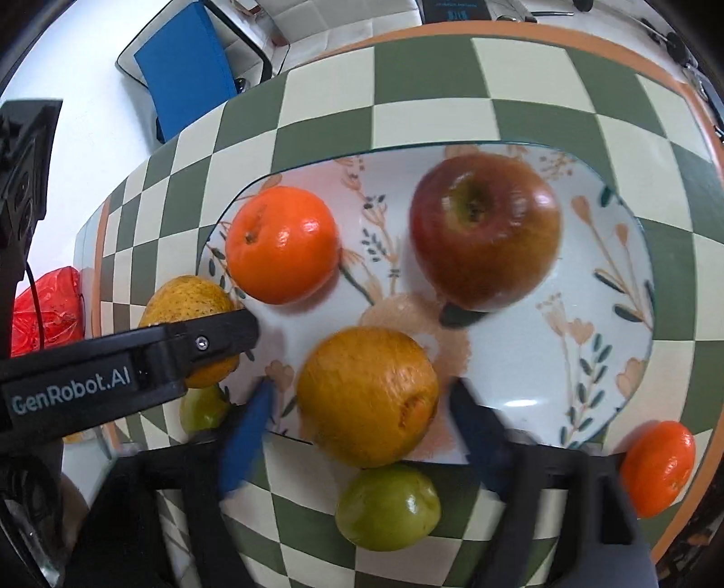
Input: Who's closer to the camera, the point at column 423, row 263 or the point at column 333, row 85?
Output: The point at column 423, row 263
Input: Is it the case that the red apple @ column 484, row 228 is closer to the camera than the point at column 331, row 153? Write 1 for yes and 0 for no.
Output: 1
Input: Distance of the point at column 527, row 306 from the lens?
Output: 12.1 cm
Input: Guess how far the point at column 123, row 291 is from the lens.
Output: 27.4 cm
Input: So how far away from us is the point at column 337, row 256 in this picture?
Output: 13.2 cm
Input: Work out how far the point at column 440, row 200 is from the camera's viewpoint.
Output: 8.2 cm
